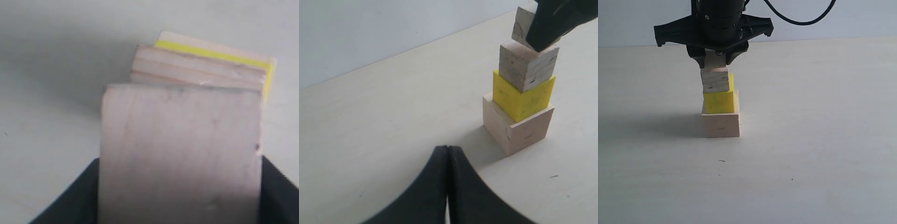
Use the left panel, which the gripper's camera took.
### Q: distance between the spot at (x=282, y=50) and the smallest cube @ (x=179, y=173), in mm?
approx 253 millimetres

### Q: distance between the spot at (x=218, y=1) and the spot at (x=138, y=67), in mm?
approx 207 millimetres

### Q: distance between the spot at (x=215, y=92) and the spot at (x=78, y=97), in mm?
approx 263 millimetres

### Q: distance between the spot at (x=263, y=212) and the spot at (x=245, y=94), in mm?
approx 30 millimetres

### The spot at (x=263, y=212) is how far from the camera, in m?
It's 0.099 metres away.

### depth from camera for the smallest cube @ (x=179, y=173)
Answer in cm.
Maybe 10.2 centimetres.

